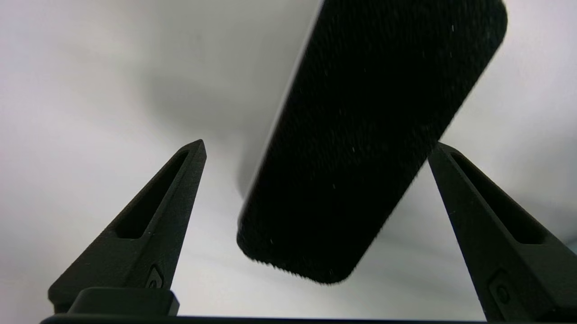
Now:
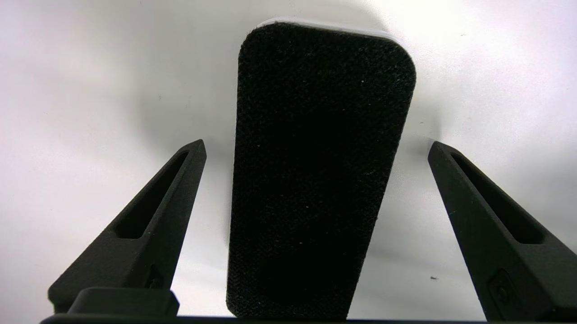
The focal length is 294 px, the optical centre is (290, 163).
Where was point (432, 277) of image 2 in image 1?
hidden
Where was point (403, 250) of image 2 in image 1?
[435, 212]
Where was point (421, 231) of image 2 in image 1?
hidden
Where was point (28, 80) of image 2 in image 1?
[69, 17]
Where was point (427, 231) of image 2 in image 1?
hidden
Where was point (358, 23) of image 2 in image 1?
out of view
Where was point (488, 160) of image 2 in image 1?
[534, 120]
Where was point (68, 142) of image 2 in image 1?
[106, 85]
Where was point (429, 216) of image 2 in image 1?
hidden
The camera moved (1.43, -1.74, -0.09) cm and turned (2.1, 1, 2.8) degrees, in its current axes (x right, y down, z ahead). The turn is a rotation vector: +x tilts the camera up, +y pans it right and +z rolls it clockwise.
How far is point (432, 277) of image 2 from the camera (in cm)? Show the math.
Same point in image 1: hidden, so can't triangulate
Depth ≈ 15.5 cm
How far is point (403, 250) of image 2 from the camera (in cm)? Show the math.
Same point in image 1: (435, 212)
Lens distortion: small
With the camera's turn undone = (435, 212) rotated by (-2.1, -1, -2.8) degrees = (432, 216)
Disparity in y = 216 − 250 = -34 px
Pixels from centre = 216 − 163 = 53 px
Depth = (focal length × move down − pixels from centre × move ahead) ÷ disparity = (294 × (-1.74) − 53 × (-0.09)) ÷ (-34) = (-511.56 − (-4.77)) ÷ (-34) = -506.79 ÷ (-34) = 14.9 cm
